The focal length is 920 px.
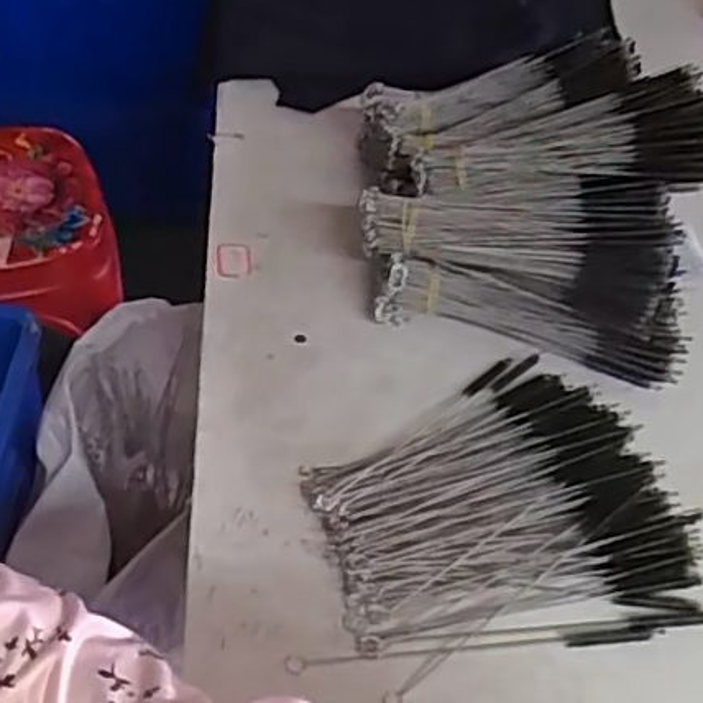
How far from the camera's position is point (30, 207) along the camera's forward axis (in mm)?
1035

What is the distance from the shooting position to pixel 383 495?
51.9 cm

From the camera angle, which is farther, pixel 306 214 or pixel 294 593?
pixel 306 214

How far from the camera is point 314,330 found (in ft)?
2.062

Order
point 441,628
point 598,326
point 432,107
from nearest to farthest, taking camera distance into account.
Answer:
1. point 441,628
2. point 598,326
3. point 432,107

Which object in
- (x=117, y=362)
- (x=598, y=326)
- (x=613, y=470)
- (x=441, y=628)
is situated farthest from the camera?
(x=117, y=362)

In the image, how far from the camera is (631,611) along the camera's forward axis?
49.6 cm

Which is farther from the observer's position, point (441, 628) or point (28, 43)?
point (28, 43)

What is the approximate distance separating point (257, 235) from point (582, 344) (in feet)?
0.835

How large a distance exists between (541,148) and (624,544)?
0.273m

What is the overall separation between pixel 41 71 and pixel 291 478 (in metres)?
1.313

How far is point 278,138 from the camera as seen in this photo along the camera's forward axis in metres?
0.809

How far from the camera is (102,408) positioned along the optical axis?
34.31 inches

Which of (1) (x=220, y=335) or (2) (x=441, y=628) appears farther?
(1) (x=220, y=335)

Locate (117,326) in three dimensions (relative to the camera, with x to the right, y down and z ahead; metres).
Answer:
(-0.219, -0.024, 0.845)

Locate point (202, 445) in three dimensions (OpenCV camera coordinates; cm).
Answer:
(-8.9, 5.6, 53.9)

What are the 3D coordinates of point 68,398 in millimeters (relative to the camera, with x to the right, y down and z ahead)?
(-240, 40, 760)

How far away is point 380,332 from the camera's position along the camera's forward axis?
635 mm

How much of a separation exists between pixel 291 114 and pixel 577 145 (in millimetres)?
314

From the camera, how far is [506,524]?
512 mm

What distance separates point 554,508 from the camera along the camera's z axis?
0.521 meters

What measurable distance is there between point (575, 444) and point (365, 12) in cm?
81.1

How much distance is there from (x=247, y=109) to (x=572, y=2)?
1.739 ft
